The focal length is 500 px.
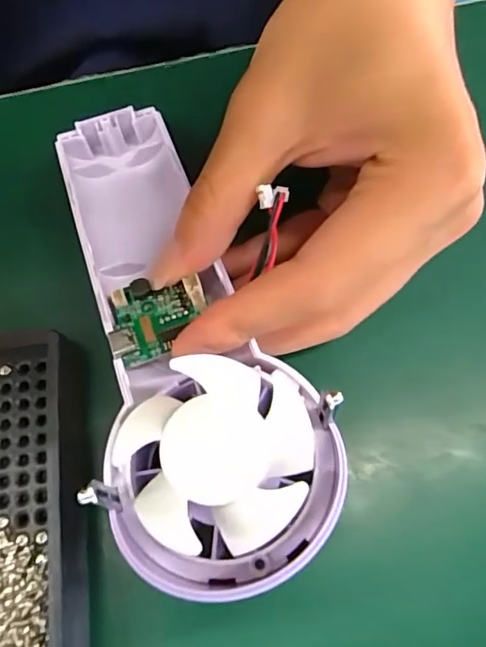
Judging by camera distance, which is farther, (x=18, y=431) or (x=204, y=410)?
(x=18, y=431)

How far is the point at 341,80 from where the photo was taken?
0.128m

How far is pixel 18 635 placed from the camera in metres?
0.136

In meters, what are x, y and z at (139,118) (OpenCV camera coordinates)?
(-0.042, -0.083, 0.200)

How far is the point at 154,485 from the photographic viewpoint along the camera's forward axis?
0.411 feet

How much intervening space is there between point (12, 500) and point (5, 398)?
0.032 meters

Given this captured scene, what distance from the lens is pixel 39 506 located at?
0.151 m

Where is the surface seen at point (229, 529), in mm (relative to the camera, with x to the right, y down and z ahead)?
(-3, 50, 120)

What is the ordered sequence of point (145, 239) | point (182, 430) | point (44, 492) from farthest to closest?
point (145, 239)
point (44, 492)
point (182, 430)

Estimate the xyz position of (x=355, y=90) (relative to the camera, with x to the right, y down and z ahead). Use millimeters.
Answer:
(29, -60, 127)

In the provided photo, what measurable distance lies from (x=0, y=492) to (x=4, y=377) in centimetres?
3.6

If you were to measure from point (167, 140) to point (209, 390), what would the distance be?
108mm

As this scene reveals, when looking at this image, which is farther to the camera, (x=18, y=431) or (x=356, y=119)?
(x=18, y=431)

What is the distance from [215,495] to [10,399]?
0.279 feet

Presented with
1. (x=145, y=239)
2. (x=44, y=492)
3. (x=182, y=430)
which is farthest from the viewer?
(x=145, y=239)

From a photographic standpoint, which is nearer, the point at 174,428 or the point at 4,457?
the point at 174,428

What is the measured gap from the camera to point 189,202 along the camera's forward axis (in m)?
0.153

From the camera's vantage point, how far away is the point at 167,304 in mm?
159

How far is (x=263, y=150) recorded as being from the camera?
0.142m

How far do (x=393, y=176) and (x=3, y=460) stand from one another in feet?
0.465

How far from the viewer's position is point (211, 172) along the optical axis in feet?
0.484

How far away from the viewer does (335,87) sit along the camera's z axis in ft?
0.425

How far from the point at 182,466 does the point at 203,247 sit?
0.064 meters
